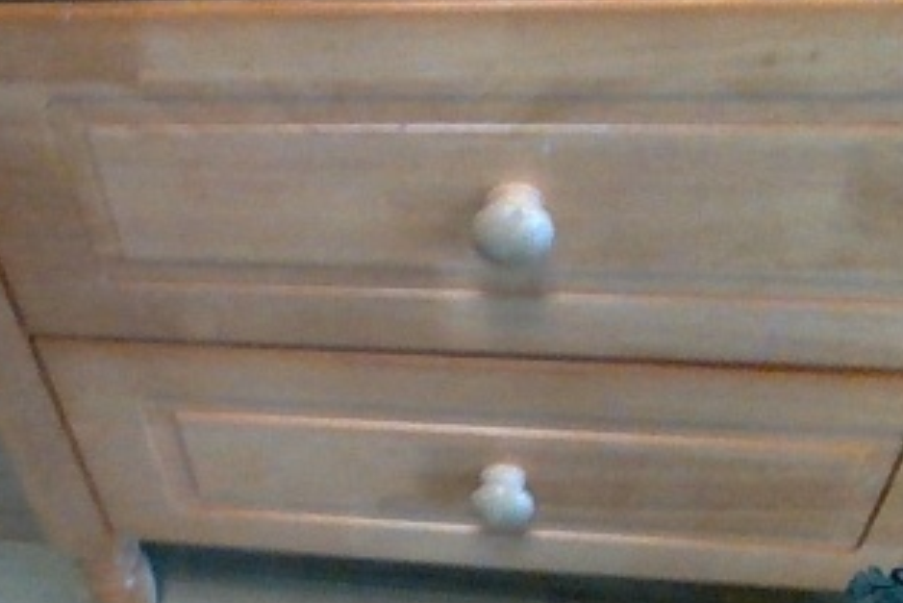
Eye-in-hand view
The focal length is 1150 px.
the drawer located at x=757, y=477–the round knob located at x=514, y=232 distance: 18 centimeters.
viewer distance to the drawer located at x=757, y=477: 46 centimeters.
